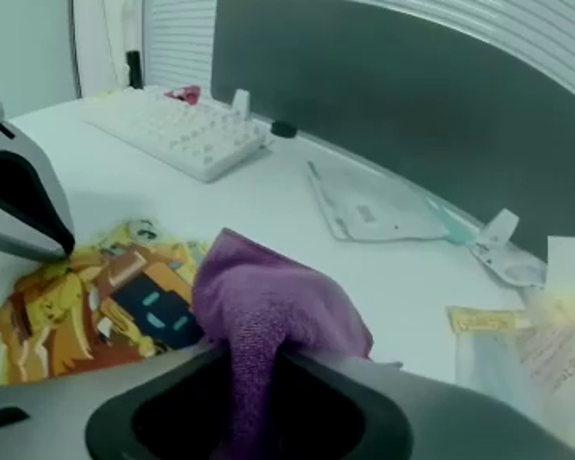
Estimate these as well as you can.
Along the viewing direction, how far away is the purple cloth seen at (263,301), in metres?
0.113 m
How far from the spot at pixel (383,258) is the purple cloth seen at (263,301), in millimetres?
178 mm
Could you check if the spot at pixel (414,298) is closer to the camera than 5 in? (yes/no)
No
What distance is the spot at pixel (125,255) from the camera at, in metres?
0.174 m
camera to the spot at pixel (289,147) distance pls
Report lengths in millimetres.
416 mm
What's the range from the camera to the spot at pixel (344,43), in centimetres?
33.3 cm
